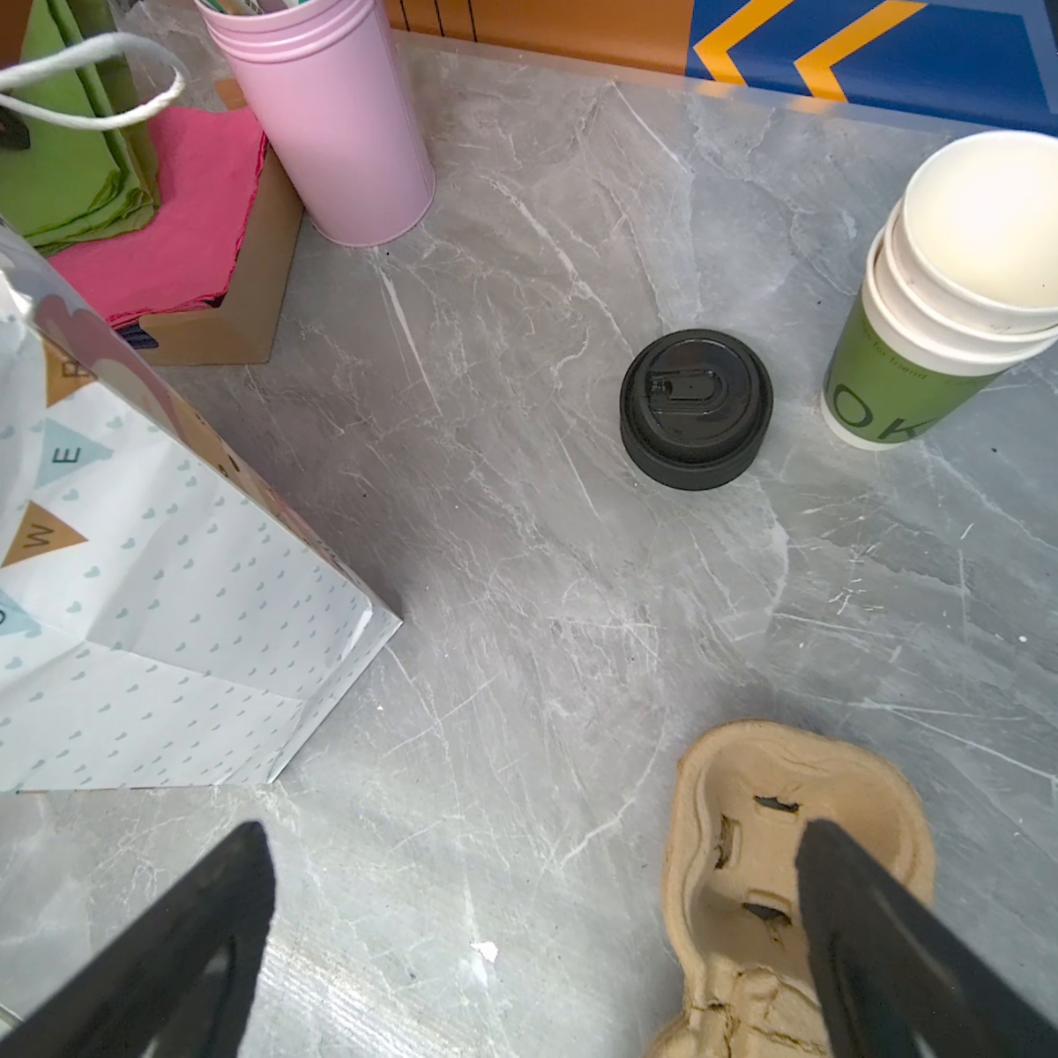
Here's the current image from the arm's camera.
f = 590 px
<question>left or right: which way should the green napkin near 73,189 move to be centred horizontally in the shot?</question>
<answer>right</answer>
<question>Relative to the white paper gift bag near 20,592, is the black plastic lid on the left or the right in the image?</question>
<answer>right</answer>
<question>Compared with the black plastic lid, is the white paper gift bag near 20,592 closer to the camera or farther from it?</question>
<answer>closer</answer>
